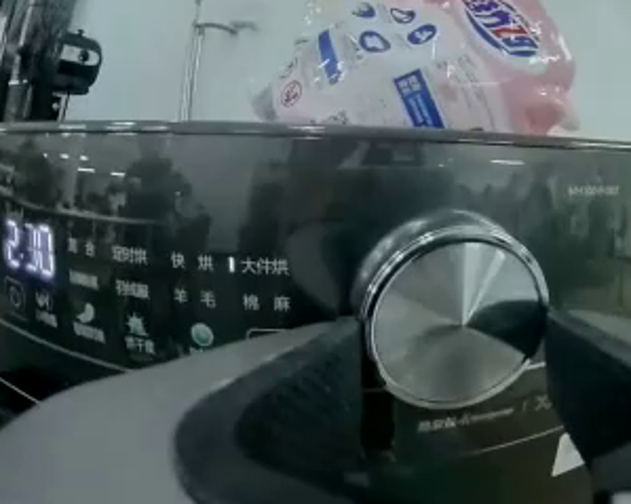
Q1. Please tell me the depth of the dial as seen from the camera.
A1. 0.105 m

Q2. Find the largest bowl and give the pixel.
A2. I can't find the largest bowl in this picture.

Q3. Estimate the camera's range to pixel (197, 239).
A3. 0.114 m

